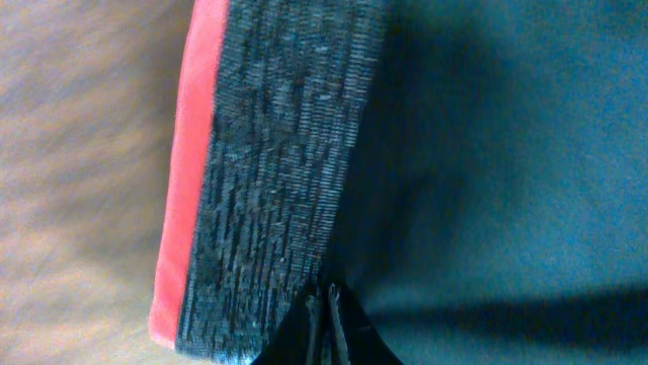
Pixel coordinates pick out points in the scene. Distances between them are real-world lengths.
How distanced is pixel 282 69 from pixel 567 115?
76mm

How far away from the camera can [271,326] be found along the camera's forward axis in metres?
0.10

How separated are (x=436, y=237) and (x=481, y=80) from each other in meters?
0.04

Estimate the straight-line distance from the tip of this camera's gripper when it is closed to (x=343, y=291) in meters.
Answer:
0.01

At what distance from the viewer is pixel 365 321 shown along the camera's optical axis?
0.07 metres

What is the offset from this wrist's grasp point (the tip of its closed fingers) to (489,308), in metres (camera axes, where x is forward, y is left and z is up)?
(0.003, -0.050, -0.004)

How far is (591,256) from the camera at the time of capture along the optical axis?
9.5 centimetres

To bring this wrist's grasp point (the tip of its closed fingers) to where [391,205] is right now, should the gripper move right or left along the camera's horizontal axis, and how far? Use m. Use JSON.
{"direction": "right", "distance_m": 0.019}

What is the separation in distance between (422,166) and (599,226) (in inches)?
2.12

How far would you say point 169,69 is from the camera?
0.286 feet

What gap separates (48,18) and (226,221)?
0.233 feet

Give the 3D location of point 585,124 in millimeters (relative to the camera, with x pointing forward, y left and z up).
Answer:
(87, -70, 16)

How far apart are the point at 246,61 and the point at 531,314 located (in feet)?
0.36

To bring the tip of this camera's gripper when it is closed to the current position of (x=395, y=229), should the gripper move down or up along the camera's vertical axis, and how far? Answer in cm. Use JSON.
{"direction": "up", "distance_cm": 2.0}

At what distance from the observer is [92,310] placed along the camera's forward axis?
105 mm

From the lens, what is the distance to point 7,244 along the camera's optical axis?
10.1 cm

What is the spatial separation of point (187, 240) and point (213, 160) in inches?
0.95

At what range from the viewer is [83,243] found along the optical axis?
10.0cm

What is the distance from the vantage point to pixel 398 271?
9.5cm

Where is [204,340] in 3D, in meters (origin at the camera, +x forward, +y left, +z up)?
(0.096, 0.036, -0.046)

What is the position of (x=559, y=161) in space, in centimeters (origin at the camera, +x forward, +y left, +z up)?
(9.0, -6.4, 0.6)

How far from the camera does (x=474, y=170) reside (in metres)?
0.09
